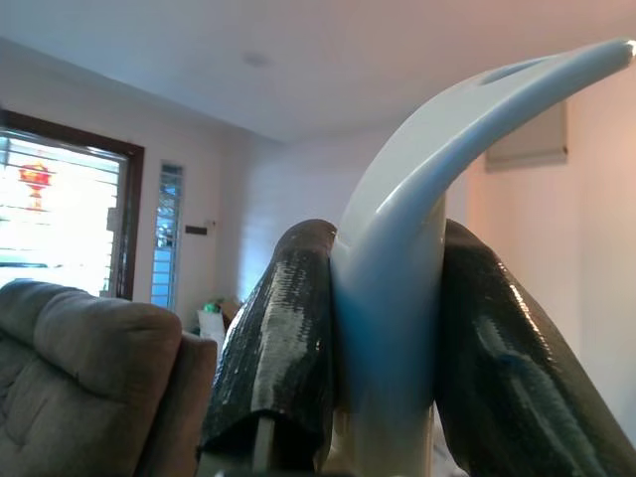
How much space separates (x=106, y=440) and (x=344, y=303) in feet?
3.290

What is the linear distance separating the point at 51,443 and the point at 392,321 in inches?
43.70

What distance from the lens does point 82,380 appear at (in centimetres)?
92.3

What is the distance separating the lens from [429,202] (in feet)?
0.201

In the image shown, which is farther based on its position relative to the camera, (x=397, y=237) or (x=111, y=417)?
(x=111, y=417)

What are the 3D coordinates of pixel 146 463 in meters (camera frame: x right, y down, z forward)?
(-0.383, 0.512, 0.893)

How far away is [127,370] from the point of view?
0.883m

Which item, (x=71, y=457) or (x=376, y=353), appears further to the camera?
(x=71, y=457)

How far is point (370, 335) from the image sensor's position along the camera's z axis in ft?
0.225

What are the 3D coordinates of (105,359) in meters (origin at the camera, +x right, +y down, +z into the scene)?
(-0.477, 0.281, 0.900)

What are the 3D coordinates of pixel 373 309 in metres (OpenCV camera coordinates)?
(0.009, 0.012, 0.066)

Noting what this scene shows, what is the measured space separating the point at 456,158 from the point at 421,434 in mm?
55

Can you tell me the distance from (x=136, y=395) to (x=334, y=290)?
0.967 meters

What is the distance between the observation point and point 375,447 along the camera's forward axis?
0.078 metres

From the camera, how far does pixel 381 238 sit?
0.063 m

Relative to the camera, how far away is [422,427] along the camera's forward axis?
0.079 metres

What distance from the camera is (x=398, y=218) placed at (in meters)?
0.062

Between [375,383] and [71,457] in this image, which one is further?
[71,457]

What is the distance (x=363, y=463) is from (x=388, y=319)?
3.4 centimetres

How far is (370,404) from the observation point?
0.075m
